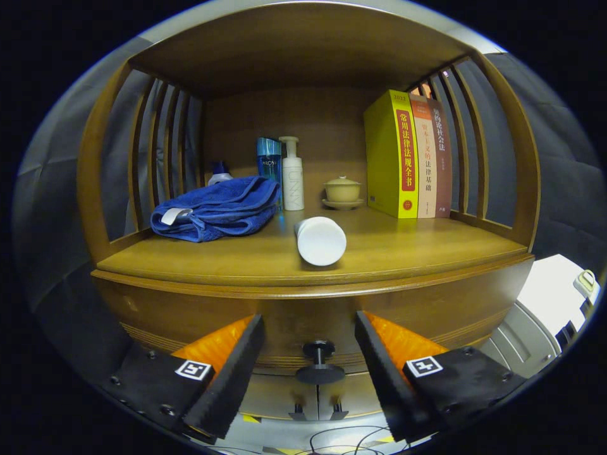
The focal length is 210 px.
### Does the small cup at x=320, y=234 measure less than 20 mm from side to side? (Y/N)
N.

### The small bottle at x=292, y=163 — depth? Use a full sentence.
The camera's distance to the small bottle at x=292, y=163 comes out to 415 mm.

### Which of these is closer to the viewer: the small cup at x=320, y=234 or the blue towel? Use a full sentence.
Of the small cup at x=320, y=234 and the blue towel, nearest the camera position is the small cup.

